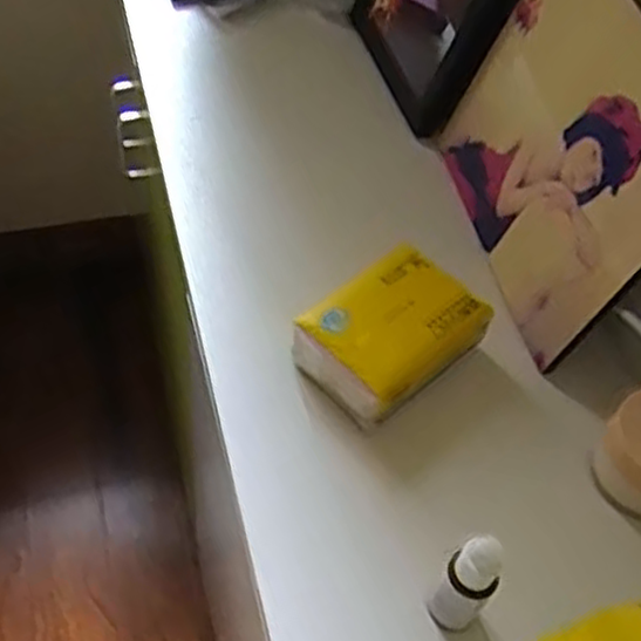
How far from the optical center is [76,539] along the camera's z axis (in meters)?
1.40

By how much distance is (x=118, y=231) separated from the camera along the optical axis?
5.430 feet

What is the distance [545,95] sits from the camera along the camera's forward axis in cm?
73.2

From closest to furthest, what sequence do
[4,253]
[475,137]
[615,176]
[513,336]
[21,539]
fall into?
[615,176], [513,336], [475,137], [21,539], [4,253]

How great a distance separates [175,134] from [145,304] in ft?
2.56

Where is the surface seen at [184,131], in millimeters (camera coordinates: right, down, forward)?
(-152, -211, 911)

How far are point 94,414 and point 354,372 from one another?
978mm

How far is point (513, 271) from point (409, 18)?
36.9 cm

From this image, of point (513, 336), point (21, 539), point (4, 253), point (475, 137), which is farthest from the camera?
point (4, 253)

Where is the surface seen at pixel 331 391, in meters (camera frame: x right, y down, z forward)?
(0.007, 0.056, 0.674)

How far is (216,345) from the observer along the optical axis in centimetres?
72.1

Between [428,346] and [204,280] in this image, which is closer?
[428,346]

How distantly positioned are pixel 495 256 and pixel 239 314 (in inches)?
9.50

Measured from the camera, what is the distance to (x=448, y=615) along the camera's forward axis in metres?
0.57

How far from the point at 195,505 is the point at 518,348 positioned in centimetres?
87.6

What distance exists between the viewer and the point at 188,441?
5.018ft

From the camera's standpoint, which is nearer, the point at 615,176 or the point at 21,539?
the point at 615,176

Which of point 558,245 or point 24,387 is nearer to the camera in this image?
point 558,245

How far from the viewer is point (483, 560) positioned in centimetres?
52.2

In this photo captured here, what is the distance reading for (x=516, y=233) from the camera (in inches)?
29.96

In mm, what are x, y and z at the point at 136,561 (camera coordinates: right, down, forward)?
(-312, 406, 1406)

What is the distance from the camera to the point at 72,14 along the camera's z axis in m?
1.43

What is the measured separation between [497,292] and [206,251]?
0.28 metres
